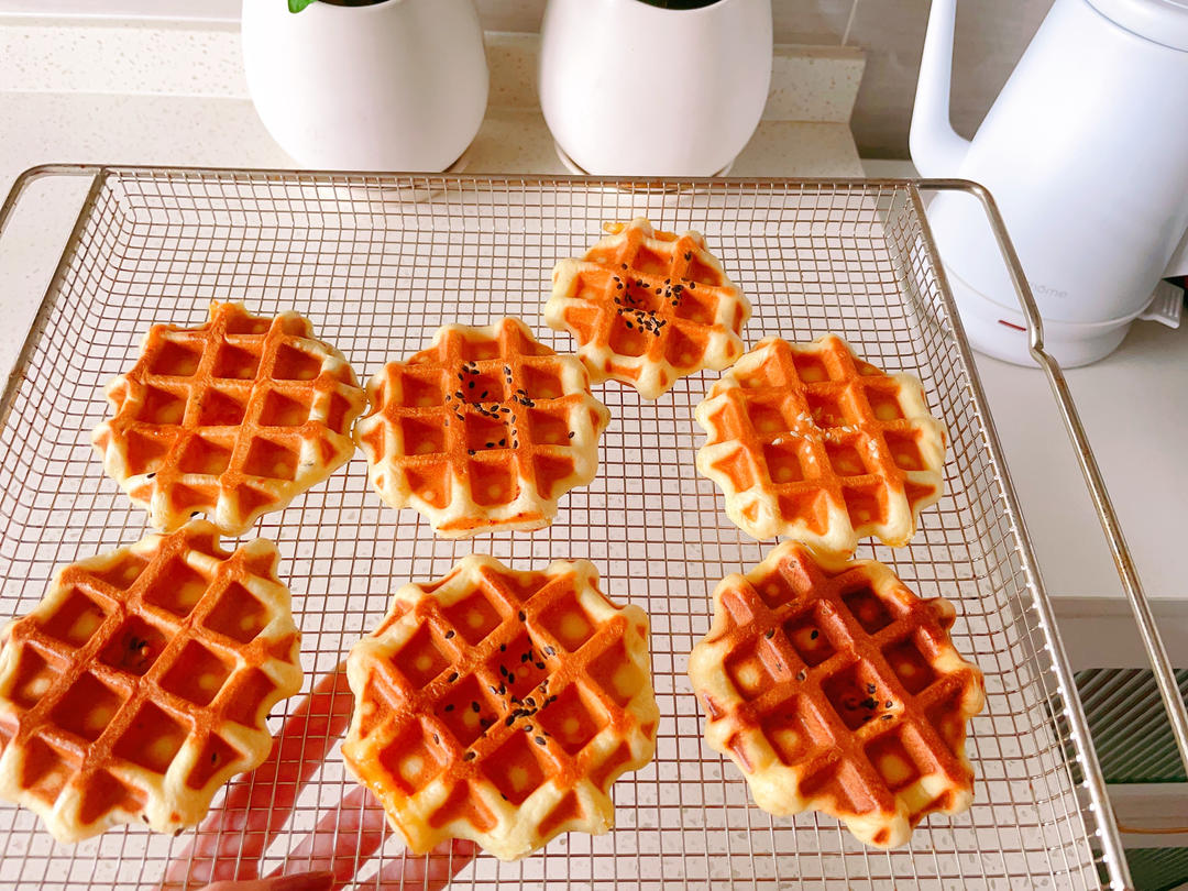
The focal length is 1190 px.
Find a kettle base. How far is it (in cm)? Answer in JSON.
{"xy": [1015, 339], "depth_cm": 90.5}
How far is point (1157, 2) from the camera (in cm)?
70.9
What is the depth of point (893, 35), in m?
1.020
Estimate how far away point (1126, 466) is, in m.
0.905
